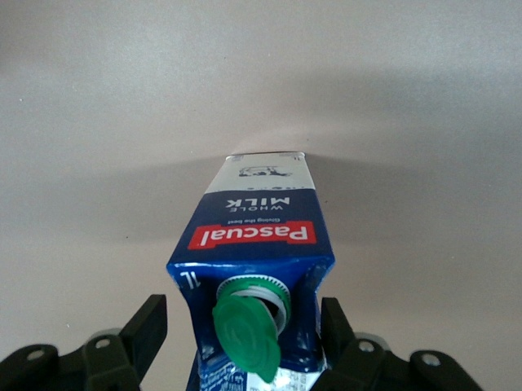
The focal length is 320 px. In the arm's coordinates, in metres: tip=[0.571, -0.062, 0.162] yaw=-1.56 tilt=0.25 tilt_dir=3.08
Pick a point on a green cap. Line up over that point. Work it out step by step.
Green cap: pixel (243, 322)
Spot straight below the gripper: (243, 318)
Gap right in the image ≈ 0.004 m
Gap up in the image ≈ 0.033 m
Image right, in the arm's axes = (cos(yaw), sin(yaw)) = (cos(-1.56), sin(-1.56)) = (0.011, -1.000)
Image up, in the arm's axes = (-sin(yaw), cos(yaw)) = (1.000, 0.011)
Move = gap right · image right + gap up · image up = 0.004 · (0.011, -1.000) + 0.033 · (1.000, 0.011) = (0.033, -0.004) m
Goal = tip + move = (0.571, -0.062) + (0.033, -0.004) = (0.604, -0.066) m
Distance to move = √(0.033² + (-0.004)²) = 0.033 m
Lined up before moving (within 0.02 m)? 0.033 ≥ 0.02, so no
